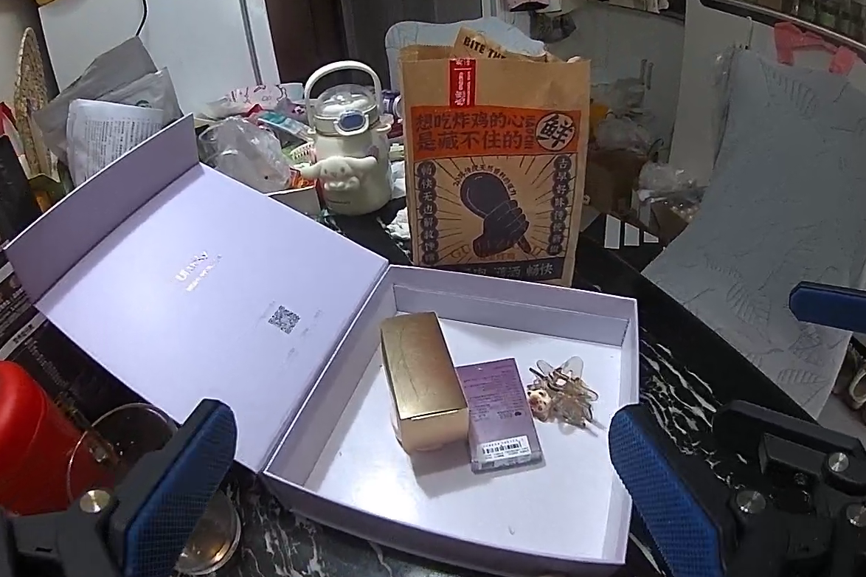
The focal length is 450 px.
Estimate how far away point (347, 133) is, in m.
0.504
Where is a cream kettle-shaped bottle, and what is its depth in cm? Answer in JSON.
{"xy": [347, 143], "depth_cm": 51.4}
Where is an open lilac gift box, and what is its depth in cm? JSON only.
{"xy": [569, 541], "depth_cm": 24.7}
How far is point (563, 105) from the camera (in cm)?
31.8
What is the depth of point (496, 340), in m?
0.395
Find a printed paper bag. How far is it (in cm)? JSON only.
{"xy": [495, 173], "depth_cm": 36.0}
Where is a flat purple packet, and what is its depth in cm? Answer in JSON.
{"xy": [502, 420], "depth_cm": 31.3}
